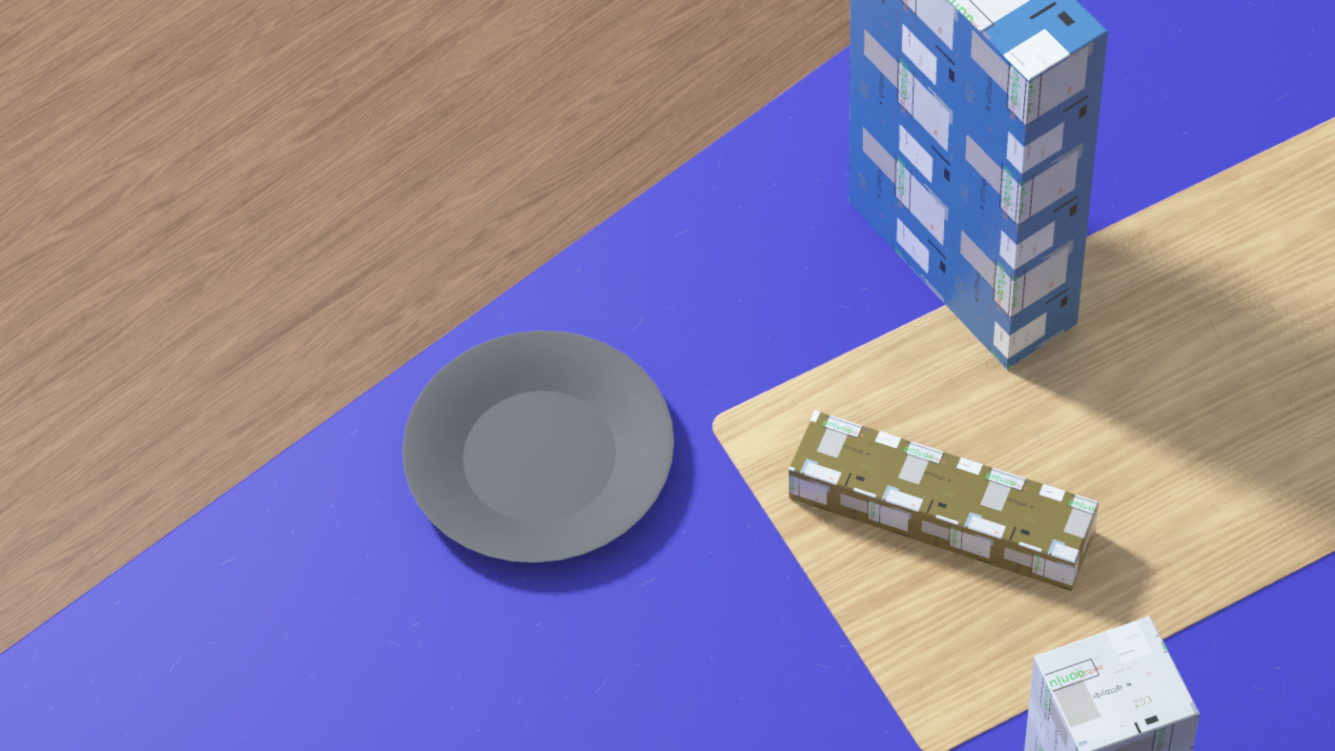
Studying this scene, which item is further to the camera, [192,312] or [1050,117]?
[192,312]

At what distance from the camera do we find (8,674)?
226.3 centimetres

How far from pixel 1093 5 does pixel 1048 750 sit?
664 mm

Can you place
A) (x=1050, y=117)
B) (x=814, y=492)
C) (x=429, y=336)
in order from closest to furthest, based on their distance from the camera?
(x=1050, y=117) → (x=814, y=492) → (x=429, y=336)

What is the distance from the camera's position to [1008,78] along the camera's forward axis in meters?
2.11

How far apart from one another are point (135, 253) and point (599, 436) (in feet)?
3.96

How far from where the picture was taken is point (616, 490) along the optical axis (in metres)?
2.31

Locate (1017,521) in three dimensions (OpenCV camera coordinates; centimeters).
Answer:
(22.2, 9.3, 224.8)

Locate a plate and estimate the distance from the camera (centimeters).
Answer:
(538, 446), 233.4 centimeters

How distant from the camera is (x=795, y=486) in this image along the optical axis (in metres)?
2.29

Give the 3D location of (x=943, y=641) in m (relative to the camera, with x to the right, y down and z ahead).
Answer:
(0.175, 0.169, 2.247)

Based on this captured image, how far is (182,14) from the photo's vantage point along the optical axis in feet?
11.79

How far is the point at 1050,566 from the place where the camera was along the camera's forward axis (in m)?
2.25

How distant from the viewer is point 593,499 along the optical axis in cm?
231.1

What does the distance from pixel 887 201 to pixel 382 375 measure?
1.07 metres

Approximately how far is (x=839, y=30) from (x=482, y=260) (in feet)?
1.45

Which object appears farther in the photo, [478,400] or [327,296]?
[327,296]

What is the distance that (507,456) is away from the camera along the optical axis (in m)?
2.33
